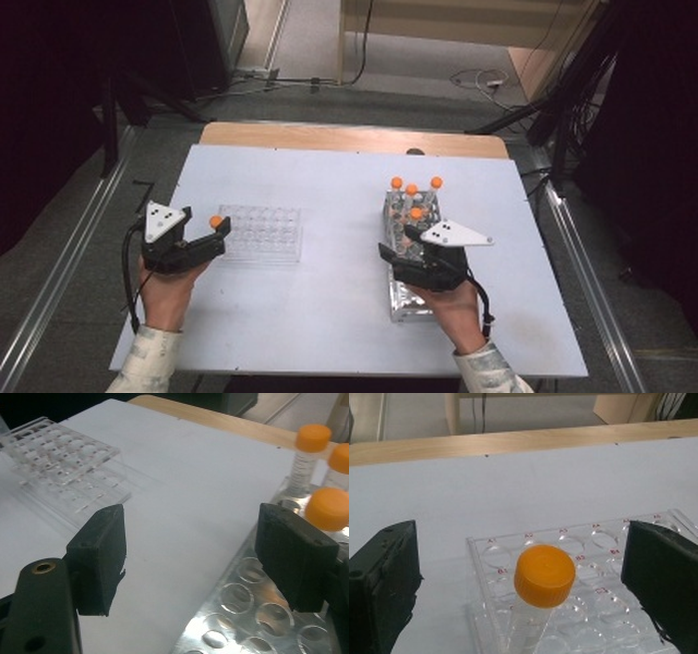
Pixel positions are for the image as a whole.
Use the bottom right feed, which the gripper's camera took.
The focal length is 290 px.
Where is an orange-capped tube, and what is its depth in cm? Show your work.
Pixel: (545, 576)
Edge pixels: (537, 606), (551, 545)
Size in pixels = sqrt((551 - 537)**2 + (606 - 545)**2) = 63 px
Actual size ~ 2.3 cm
Distance = focal length * actual size / size in pixels = 290 * 2.3 / 63 = 10.6 cm
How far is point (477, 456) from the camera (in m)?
0.387
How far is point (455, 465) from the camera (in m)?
0.367
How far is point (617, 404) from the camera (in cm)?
186.5
